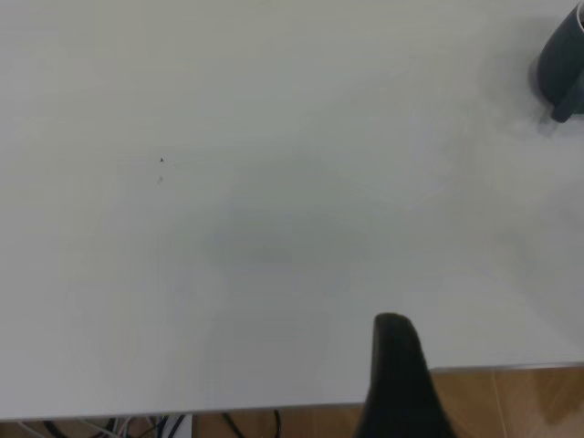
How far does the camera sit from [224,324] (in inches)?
18.57

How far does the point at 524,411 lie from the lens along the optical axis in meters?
1.35

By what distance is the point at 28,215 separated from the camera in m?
0.50

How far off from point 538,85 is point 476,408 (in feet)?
3.22

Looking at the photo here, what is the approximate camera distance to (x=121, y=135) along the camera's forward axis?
53.8 cm

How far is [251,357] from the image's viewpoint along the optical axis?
0.46 metres

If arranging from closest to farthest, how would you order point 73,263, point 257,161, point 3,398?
point 3,398, point 73,263, point 257,161

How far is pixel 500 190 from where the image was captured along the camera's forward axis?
0.53 meters

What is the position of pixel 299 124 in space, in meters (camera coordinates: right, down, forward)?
(0.001, -0.100, 0.551)

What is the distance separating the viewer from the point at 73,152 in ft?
1.74

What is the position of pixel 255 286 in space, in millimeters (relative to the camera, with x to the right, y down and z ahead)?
(-38, 53, 485)

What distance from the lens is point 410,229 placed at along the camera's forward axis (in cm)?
51.2

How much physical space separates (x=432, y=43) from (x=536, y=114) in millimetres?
130

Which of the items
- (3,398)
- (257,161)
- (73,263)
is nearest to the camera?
(3,398)

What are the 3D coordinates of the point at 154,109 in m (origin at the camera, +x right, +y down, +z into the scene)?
(-0.141, -0.114, 0.551)

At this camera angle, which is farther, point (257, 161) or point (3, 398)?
point (257, 161)

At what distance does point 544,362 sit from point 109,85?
47.6cm

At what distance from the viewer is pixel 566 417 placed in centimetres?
135.1

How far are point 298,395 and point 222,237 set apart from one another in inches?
5.99

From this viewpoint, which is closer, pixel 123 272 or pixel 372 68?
pixel 123 272

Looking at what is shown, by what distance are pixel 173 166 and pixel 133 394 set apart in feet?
0.68

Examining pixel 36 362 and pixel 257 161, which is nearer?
pixel 36 362

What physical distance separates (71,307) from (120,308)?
4.0 cm
